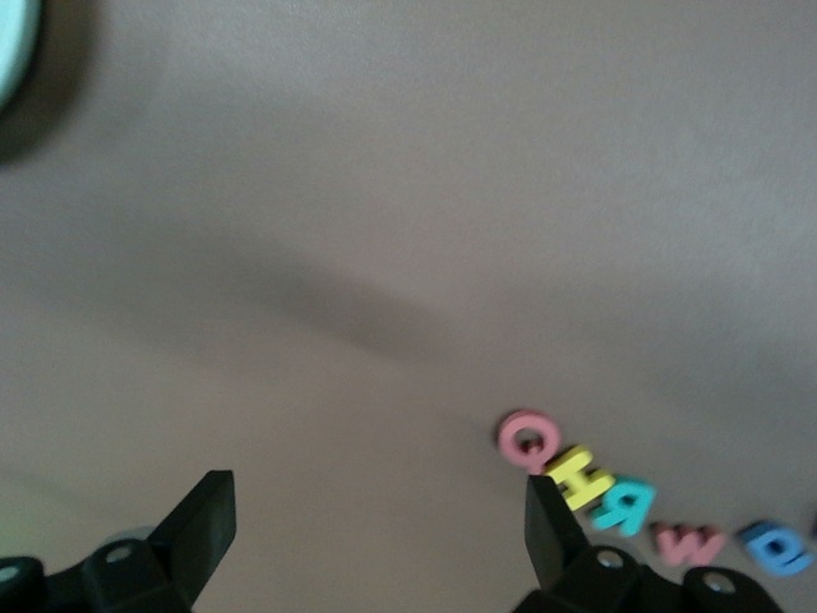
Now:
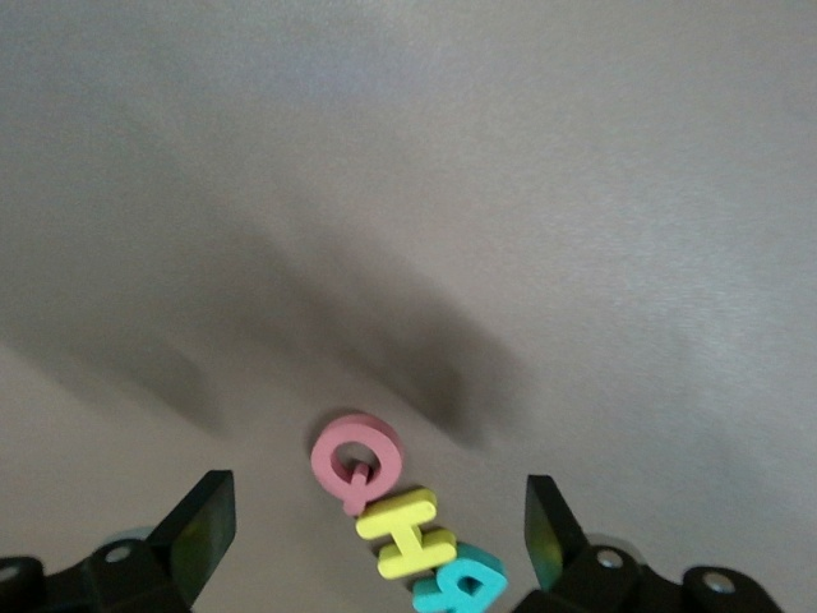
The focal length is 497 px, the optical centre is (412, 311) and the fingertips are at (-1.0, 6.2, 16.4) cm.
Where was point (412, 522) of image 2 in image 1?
[577, 469]
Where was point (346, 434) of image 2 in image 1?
[518, 424]
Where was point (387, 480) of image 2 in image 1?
[553, 446]
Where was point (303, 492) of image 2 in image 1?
[494, 468]
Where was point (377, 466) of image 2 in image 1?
[543, 439]
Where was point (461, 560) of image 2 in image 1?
[617, 485]
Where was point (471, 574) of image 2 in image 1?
[626, 493]
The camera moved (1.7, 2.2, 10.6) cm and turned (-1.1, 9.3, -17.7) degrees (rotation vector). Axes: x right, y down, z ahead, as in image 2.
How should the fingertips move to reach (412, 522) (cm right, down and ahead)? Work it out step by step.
Same point in image 1: (577, 469)
Lens distortion: small
Without the rotation = (577, 469) rotated by (1.1, -9.3, 17.7) degrees = (440, 483)
Parallax in y = 483 - 522 = -39 px
Pixels from centre = 483 - 311 = 172 px
Depth = (focal length × move down - pixels from centre × move ahead) / parallax = (497 × 2.2 - 172 × 10.6) / (-39) = (1093.4 - 1823.2) / (-39) = -729.8 / (-39) = 18.7 cm
Right of the camera = (x - centre x) × depth / focal length = (412 - 412) × 18.7 / 497 = 0.0 cm
Down from the camera = (y - centre y) × depth / focal length = (522 - 311) × 18.7 / 497 = 7.9 cm
Offset = (right, down, depth) - fingertips = (0.0, 7.9, 18.7) - (-1.0, 6.2, 16.4) = (1.0, 1.7, 2.3) cm
Between the fingers? no
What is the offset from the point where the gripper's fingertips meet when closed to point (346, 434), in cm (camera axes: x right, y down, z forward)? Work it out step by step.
Same point in image 1: (518, 424)
Lens distortion: small
Without the rotation = (518, 424) rotated by (1.1, -9.3, 17.7) degrees = (400, 427)
Parallax in x = 400 - 346 = 54 px
Pixels from centre = 400 - 412 = -12 px
Depth = (focal length × move right - pixels from centre × move ahead) / parallax = (497 × 1.7 - (-12) × 10.6) / 54 = (844.9 - (-127.2)) / 54 = 972.1 / 54 = 18.0 cm
Right of the camera = (x - centre x) × depth / focal length = (346 - 412) × 18.0 / 497 = -2.4 cm
Down from the camera = (y - centre y) × depth / focal length = (434 - 311) × 18.0 / 497 = 4.5 cm
Offset = (right, down, depth) - fingertips = (-2.4, 4.5, 18.0) - (-1.0, 6.2, 16.4) = (-1.4, -1.7, 1.6) cm
Between the fingers? no
